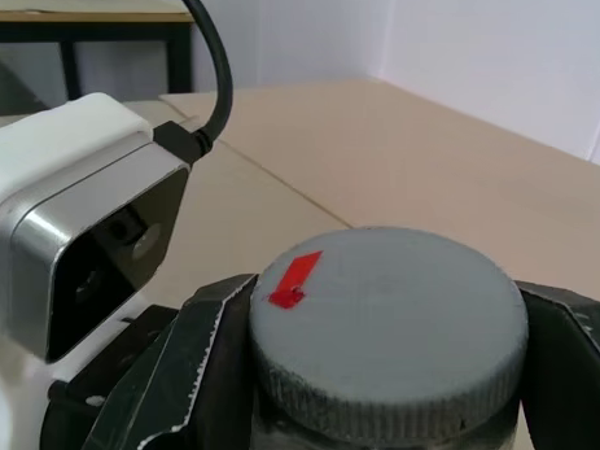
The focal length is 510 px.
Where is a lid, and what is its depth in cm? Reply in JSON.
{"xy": [389, 331], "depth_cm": 8.0}
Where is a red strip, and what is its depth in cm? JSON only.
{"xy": [288, 295], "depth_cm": 8.8}
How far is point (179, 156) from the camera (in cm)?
13.2
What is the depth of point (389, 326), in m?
0.081
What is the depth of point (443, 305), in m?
0.085
